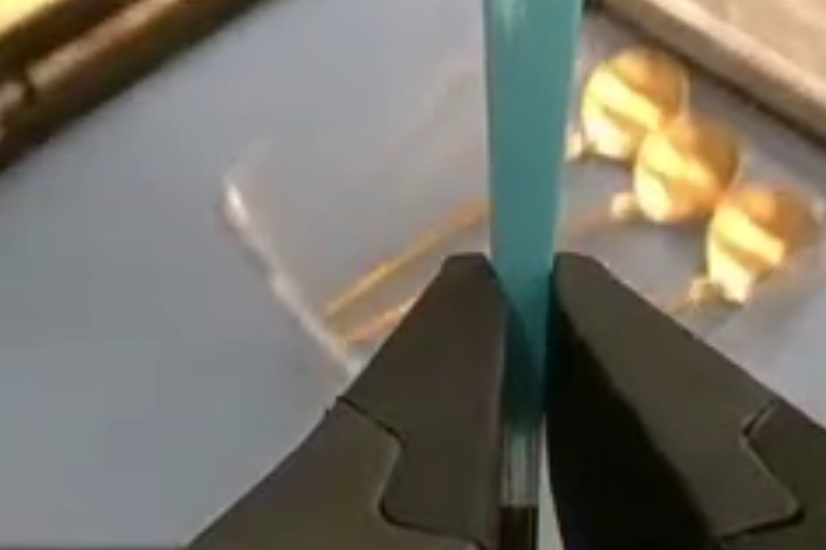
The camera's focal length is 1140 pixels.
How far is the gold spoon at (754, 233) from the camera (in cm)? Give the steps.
Actual size ~ 6.9 cm
Opposite edges: (683, 291), (803, 194)
Size in the image = sqrt((803 - 683)**2 + (291 - 194)**2) = 154 px
Distance from the camera = focal length * actual size / size in the image = 1140 * 6.9 / 154 = 51.1 cm
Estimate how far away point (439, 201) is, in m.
0.553
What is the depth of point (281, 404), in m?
0.488
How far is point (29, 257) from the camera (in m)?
0.550
